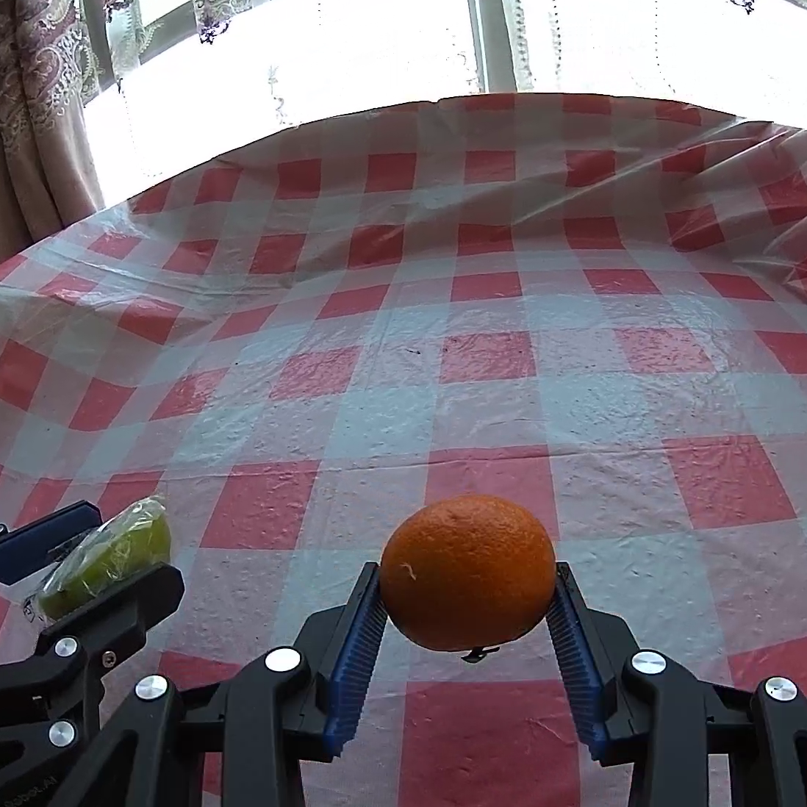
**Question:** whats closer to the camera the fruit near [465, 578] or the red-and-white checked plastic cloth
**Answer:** fruit

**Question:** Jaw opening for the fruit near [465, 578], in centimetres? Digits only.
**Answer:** 4.1

